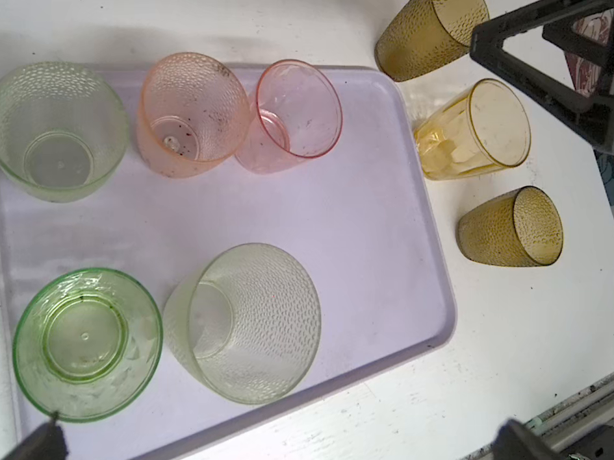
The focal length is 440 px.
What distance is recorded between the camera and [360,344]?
0.41 metres

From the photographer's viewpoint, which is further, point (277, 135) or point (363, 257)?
point (363, 257)

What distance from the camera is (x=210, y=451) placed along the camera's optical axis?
0.33 m

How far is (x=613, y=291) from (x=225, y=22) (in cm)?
59.1

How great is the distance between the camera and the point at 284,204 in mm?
391

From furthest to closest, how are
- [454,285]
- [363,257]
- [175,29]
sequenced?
[454,285] → [363,257] → [175,29]

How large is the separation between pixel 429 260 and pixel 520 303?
14.1 centimetres

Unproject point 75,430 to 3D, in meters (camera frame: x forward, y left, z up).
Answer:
(0.288, 0.152, -0.121)

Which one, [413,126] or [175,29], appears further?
[413,126]

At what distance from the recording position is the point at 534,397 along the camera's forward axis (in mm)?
514

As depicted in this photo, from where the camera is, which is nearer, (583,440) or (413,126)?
(413,126)

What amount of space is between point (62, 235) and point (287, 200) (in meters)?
0.18

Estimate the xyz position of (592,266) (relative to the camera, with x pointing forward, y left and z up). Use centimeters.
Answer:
(60.9, -37.1, -4.2)

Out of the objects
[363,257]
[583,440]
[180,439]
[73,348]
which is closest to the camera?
[73,348]

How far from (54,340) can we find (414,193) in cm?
34.9

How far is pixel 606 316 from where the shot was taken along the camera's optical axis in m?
0.60

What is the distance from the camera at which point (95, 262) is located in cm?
30.7

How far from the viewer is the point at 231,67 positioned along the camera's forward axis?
1.273ft

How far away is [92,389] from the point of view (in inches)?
11.45

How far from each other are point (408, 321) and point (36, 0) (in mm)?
410

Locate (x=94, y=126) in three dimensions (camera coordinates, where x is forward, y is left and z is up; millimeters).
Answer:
(286, 146, 66)

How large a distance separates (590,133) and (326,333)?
0.857 feet

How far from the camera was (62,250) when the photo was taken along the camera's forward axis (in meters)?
0.30
